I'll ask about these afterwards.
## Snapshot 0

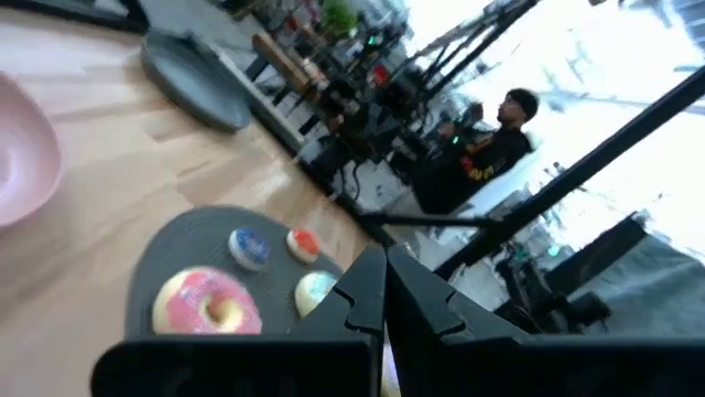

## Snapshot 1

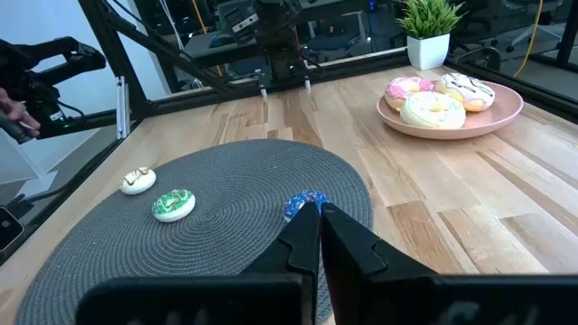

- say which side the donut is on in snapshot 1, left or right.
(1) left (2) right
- (2) right
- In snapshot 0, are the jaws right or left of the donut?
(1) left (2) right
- (2) right
